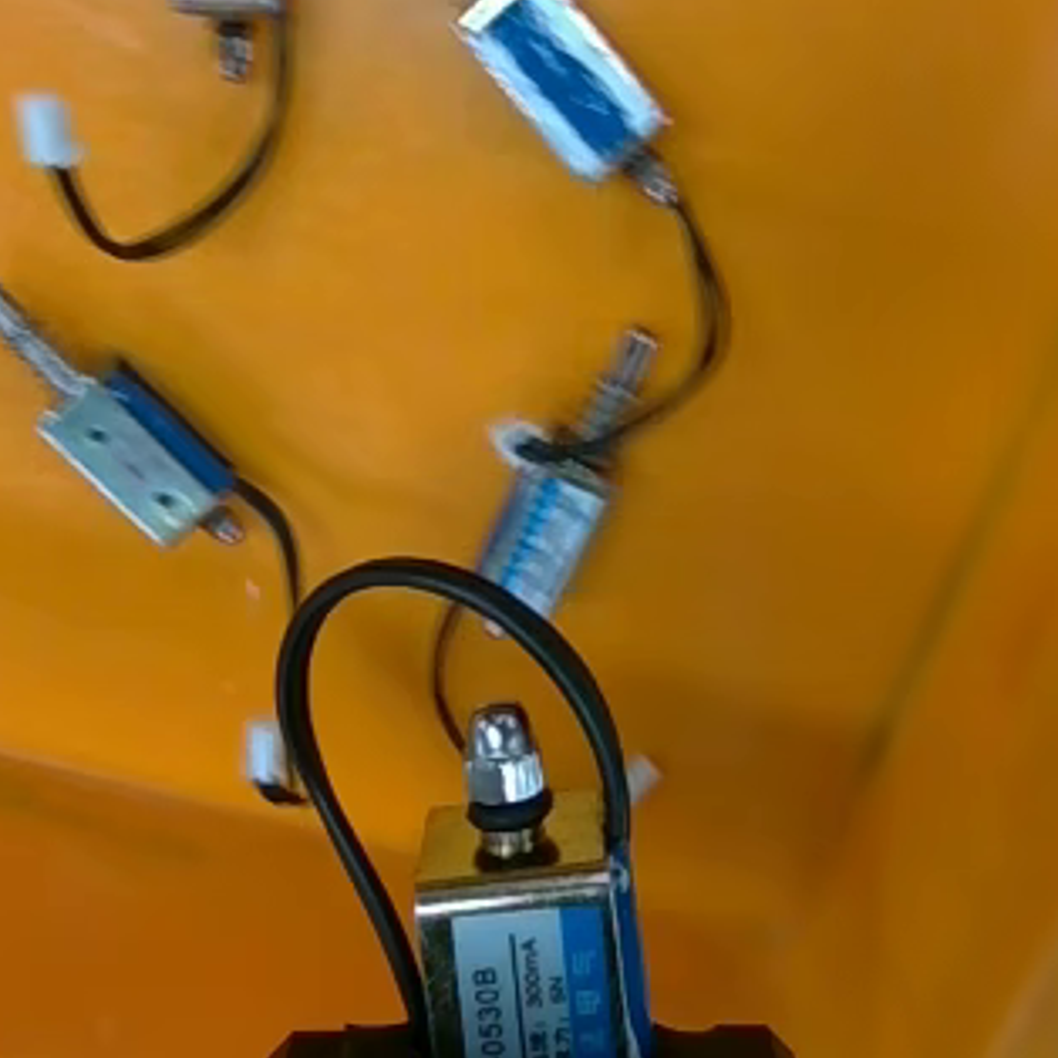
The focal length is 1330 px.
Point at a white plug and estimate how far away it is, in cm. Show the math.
Pixel: (45, 129)
Endpoints: (42, 93), (52, 167)
Size in the image = √((52 - 42)² + (167 - 93)²) = 75 px
Physical size ≈ 1.1 cm
Distance = focal length × physical size / size in the image = 1330 × 1.1 / 75 = 19.5 cm
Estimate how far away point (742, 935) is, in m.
0.27
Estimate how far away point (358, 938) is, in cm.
24.9
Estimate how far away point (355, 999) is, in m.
0.24
